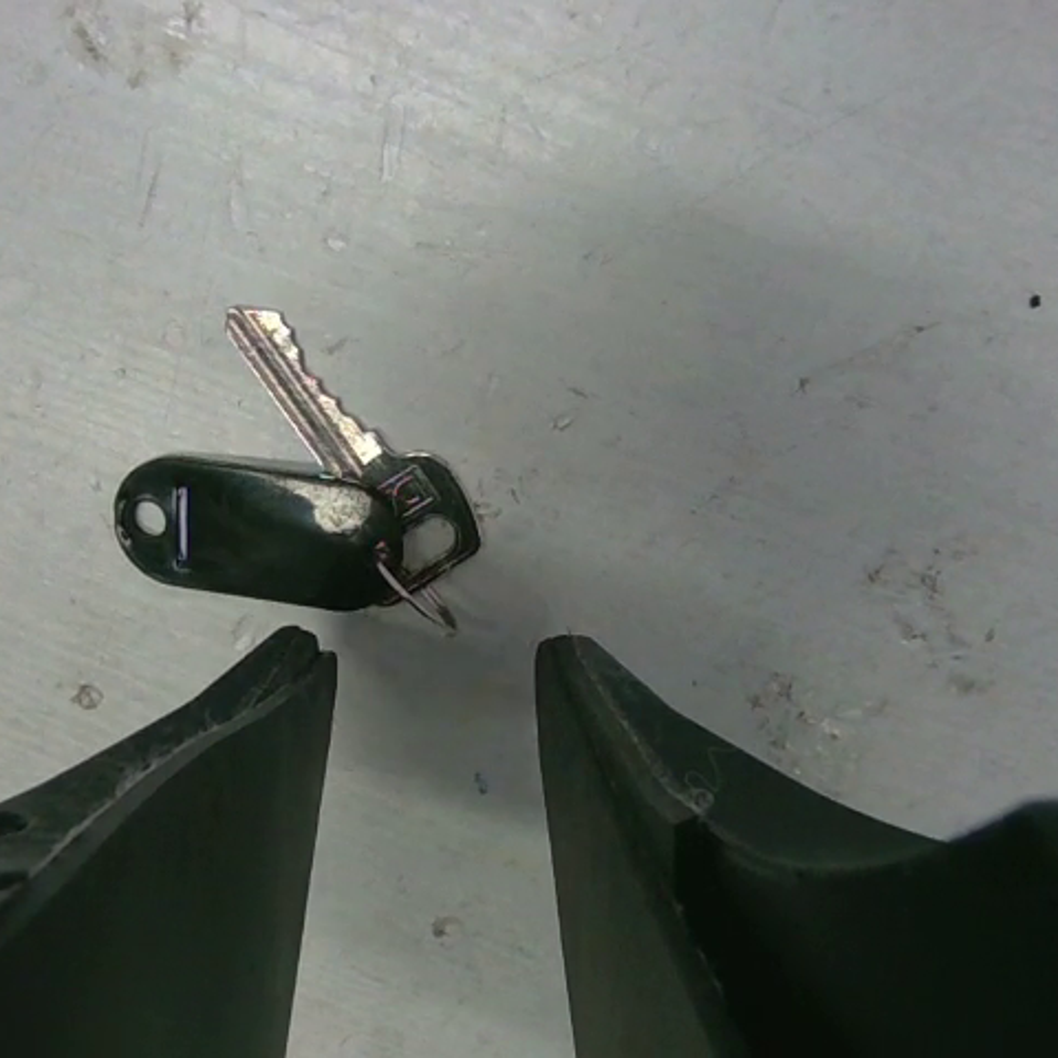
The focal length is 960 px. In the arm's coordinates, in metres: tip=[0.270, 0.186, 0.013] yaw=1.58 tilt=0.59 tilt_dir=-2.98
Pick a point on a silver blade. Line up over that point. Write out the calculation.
Silver blade: at (336, 435)
Going straight down, the gripper lands at: (437, 617)
Gap right in the image ≈ -0.017 m
Gap up in the image ≈ 0.030 m
Image right, in the arm's axes = (cos(yaw), sin(yaw)) = (cos(1.58), sin(1.58)) = (-0.009, 1.000)
Image up, in the arm's axes = (-sin(yaw), cos(yaw)) = (-1.000, -0.009)
Move = gap right × image right + gap up × image up = -0.017 × (-0.009, 1.000) + 0.030 × (-1.000, -0.009) = (-0.030, -0.017) m
New position = tip + move = (0.270, 0.186) + (-0.030, -0.017) = (0.240, 0.169) m
Length of the move = √((-0.030)² + (-0.017)²) = 0.034 m
Lined up before moving (within 0.02 m)? 0.034 ≥ 0.02, so no
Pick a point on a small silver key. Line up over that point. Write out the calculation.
Small silver key: at (413, 479)
Going straight down, the gripper lands at: (437, 617)
Gap right in the image ≈ -0.004 m
Gap up in the image ≈ 0.023 m
Image right, in the arm's axes = (cos(yaw), sin(yaw)) = (cos(1.58), sin(1.58)) = (-0.009, 1.000)
Image up, in the arm's axes = (-sin(yaw), cos(yaw)) = (-1.000, -0.009)
Move = gap right × image right + gap up × image up = -0.004 × (-0.009, 1.000) + 0.023 × (-1.000, -0.009) = (-0.023, -0.004) m
New position = tip + move = (0.270, 0.186) + (-0.023, -0.004) = (0.247, 0.182) m
Length of the move = √((-0.023)² + (-0.004)²) = 0.023 m
Lined up before moving (within 0.02 m)? 0.023 ≥ 0.02, so no
